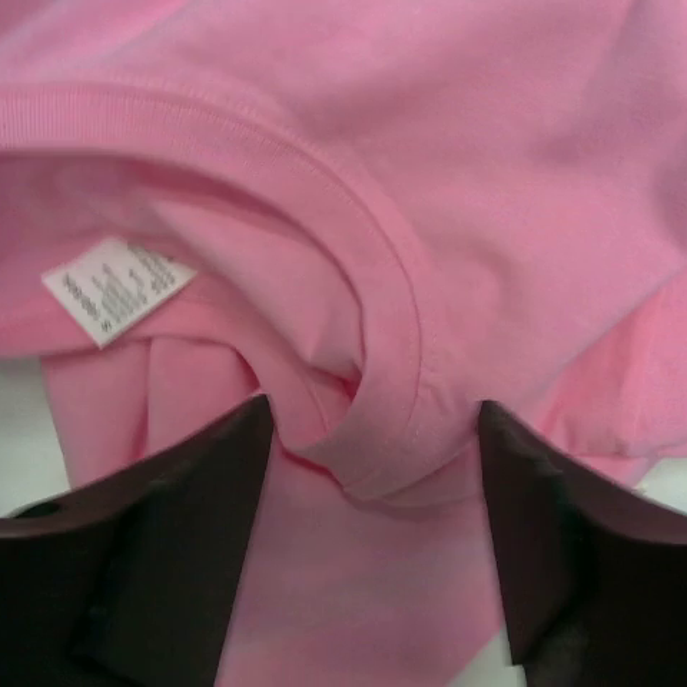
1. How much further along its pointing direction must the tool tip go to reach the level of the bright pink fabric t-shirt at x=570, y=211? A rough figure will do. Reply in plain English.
That'd be 0.05 m.
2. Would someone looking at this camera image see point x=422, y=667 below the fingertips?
Yes.
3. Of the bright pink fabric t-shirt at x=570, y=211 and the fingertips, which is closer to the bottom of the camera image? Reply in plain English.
The fingertips are closer to the bottom edge than the bright pink fabric t-shirt at x=570, y=211.
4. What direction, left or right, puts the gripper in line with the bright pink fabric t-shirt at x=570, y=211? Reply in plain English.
Right, that's it.
